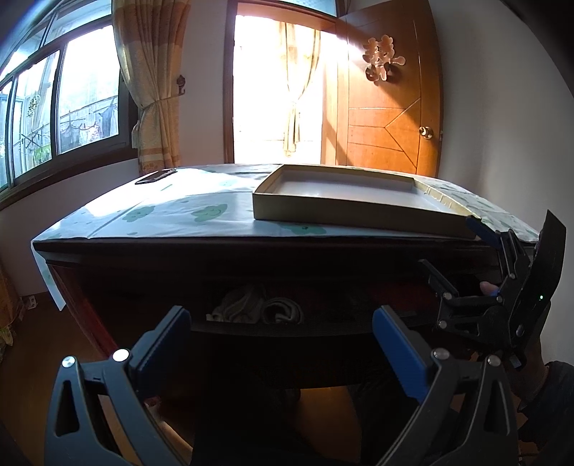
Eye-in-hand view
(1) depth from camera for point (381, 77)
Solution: around 0.861 m
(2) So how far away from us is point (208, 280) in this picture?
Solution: around 0.201 m
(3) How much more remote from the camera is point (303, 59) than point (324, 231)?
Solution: around 1.332 m
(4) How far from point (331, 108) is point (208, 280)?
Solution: around 1.553 m
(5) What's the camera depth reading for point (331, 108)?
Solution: around 1.306 m
